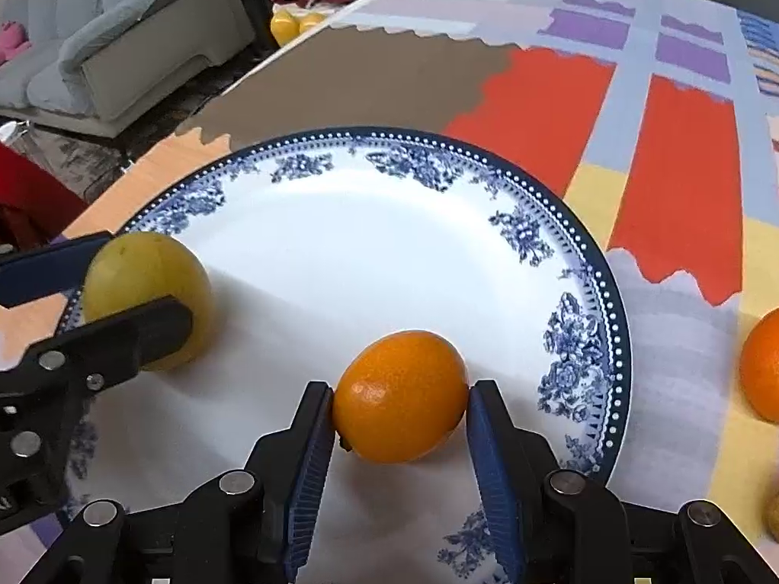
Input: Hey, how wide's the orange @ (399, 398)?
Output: ~1.4 inches
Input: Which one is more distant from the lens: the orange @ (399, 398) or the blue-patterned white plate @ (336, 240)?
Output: the blue-patterned white plate
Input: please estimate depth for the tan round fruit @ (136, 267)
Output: ~5.1 inches
